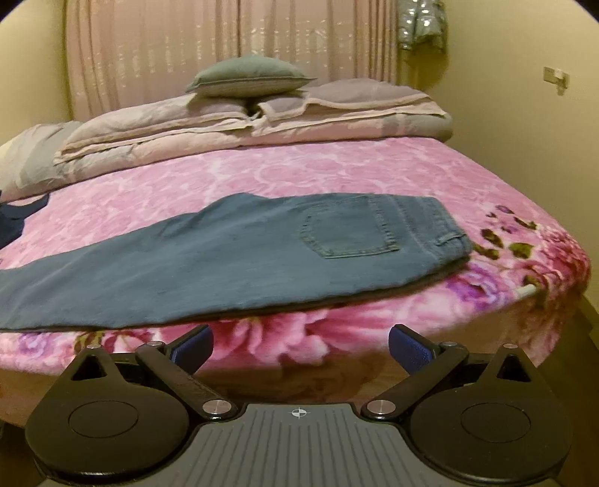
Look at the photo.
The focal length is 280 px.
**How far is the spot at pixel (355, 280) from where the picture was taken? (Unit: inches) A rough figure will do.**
13 inches

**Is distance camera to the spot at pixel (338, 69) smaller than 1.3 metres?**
no

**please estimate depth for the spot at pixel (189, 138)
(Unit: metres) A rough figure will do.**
0.76 metres

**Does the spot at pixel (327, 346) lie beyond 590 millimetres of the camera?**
no

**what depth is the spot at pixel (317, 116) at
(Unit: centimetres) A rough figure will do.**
82 centimetres

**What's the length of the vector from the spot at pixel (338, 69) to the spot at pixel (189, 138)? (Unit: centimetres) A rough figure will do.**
155 centimetres

